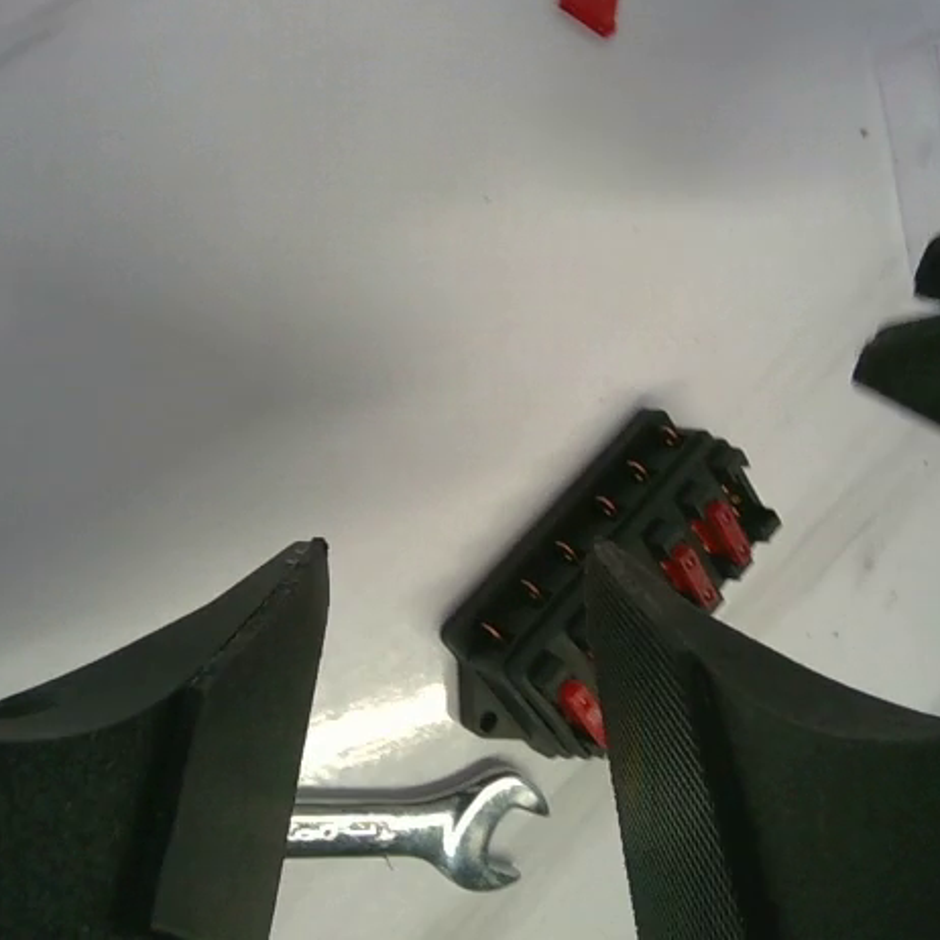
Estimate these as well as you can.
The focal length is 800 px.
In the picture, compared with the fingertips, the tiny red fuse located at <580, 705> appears lower.
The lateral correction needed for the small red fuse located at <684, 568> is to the right.
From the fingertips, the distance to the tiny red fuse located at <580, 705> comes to 6.5 cm.
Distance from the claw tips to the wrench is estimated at 9.7 cm.
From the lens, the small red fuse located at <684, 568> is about 20.6 cm away.
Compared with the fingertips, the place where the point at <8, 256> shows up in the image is higher.
